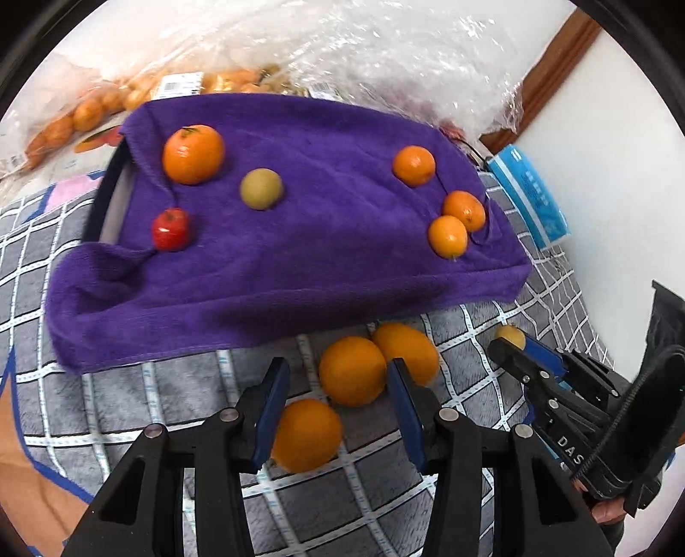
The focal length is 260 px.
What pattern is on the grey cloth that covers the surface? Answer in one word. Checked
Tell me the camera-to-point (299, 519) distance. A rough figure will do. 9 cm.
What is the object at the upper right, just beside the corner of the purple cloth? A blue and white packet
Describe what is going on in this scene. A gripper with two dark fingers reaches toward a few orange fruits on a grey checked cloth. Behind them, a purple towel holds more orange fruits, a small red fruit and a greenish-brown one. Another black gripper is at the right, and clear plastic bags lie at the back.
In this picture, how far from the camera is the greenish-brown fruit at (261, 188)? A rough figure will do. 14 cm.
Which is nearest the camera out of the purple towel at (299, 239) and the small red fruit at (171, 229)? The small red fruit.
